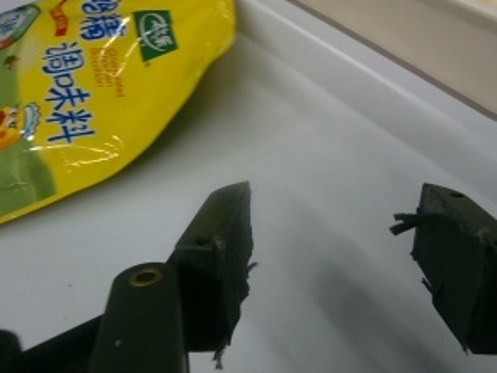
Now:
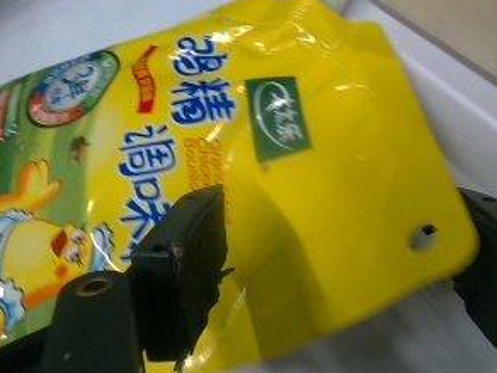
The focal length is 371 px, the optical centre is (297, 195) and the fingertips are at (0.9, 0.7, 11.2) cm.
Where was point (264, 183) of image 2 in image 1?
[148, 73]
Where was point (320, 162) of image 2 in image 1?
[184, 57]
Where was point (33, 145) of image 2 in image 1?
out of view
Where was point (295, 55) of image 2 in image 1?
out of view
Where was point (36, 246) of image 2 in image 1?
out of view
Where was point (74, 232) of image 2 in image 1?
[10, 110]
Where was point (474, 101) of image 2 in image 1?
[286, 16]
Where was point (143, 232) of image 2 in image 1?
[63, 105]
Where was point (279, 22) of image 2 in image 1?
out of view
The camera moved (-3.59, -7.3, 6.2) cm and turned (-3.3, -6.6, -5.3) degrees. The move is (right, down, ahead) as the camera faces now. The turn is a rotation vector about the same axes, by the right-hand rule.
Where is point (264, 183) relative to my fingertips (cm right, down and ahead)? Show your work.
In image 1: (148, 73)
Lens distortion: small
Without the rotation = (148, 73) rotated by (3.3, 6.6, 5.3) degrees = (205, 43)
Parallax in y = 43 - 183 = -140 px
Pixels from centre = 43 - 195 = -152 px
Depth = (focal length × move down - pixels from centre × move ahead) / parallax = (371 × (-7.3) - (-152) × 6.2) / (-140) = (-2708.3 - (-942.4)) / (-140) = -1765.9 / (-140) = 12.6 cm
Right of the camera = (x - centre x) × depth / focal length = (264 - 297) × 12.6 / 371 = -1.1 cm
Down from the camera = (y - centre y) × depth / focal length = (183 - 195) × 12.6 / 371 = -0.4 cm
Offset = (right, down, depth) - fingertips = (-1.1, -0.4, 12.6) - (0.9, 0.7, 11.2) = (-2.0, -1.1, 1.4) cm
Would closing now pinch that exact spot? no
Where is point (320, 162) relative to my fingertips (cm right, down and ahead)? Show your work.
In image 1: (184, 57)
Lens distortion: small
Without the rotation = (184, 57) rotated by (3.3, 6.6, 5.3) degrees = (241, 28)
Parallax in y = 28 - 162 = -134 px
Pixels from centre = 28 - 195 = -167 px
Depth = (focal length × move down - pixels from centre × move ahead) / parallax = (371 × (-7.3) - (-167) × 6.2) / (-134) = (-2708.3 - (-1035.4)) / (-134) = -1672.9 / (-134) = 12.5 cm
Right of the camera = (x - centre x) × depth / focal length = (320 - 297) × 12.5 / 371 = 0.8 cm
Down from the camera = (y - centre y) × depth / focal length = (162 - 195) × 12.5 / 371 = -1.1 cm
Offset = (right, down, depth) - fingertips = (0.8, -1.1, 12.5) - (0.9, 0.7, 11.2) = (-0.1, -1.8, 1.3) cm
Would closing now pinch that exact spot? no
